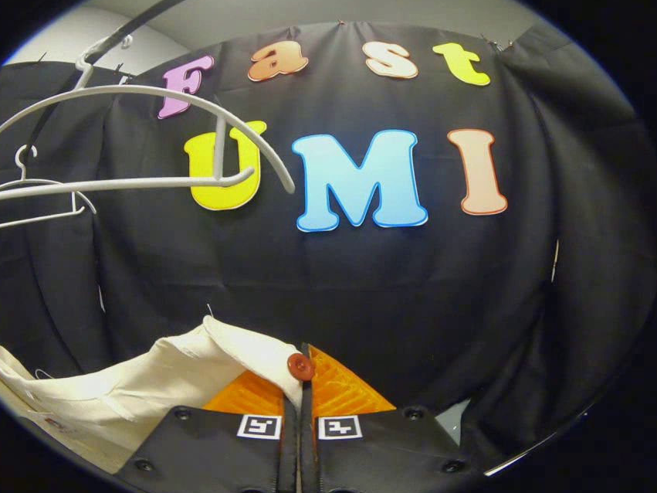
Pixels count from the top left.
pixel [502, 173] → the red button at [299, 365] length ... 876 mm
pixel [194, 192] → pixel [464, 362] length ... 1241 mm
pixel [211, 78] → pixel [310, 310] length ... 1022 mm
pixel [155, 307] → pixel [326, 342] length ... 664 mm
farther of pixel [194, 192] and the red button at [299, 365] ... pixel [194, 192]
pixel [211, 78] distance from lens ... 648 mm
pixel [310, 310] z distance from camera ... 740 mm
